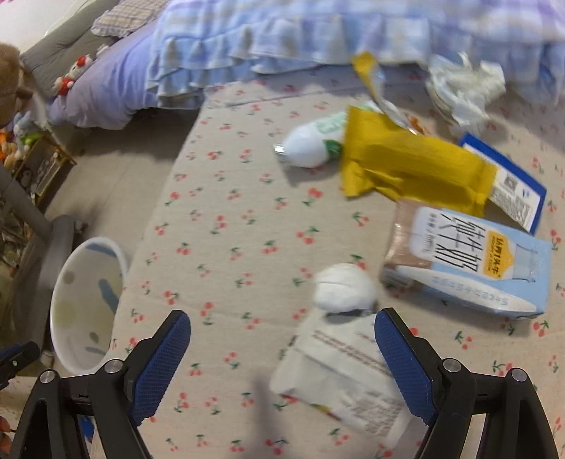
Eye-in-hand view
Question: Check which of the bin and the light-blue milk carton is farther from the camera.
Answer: The bin

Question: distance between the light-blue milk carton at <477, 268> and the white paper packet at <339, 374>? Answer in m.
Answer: About 0.104 metres

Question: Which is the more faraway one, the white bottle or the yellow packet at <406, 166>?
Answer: The white bottle

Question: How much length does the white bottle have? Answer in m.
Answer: About 0.058 metres

